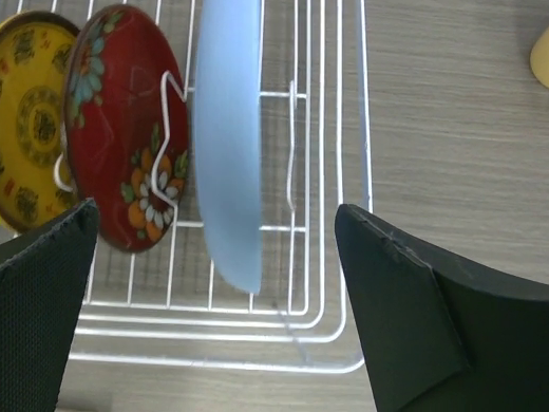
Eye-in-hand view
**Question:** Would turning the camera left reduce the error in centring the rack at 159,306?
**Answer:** Yes.

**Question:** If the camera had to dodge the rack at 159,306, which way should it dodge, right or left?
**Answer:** Right.

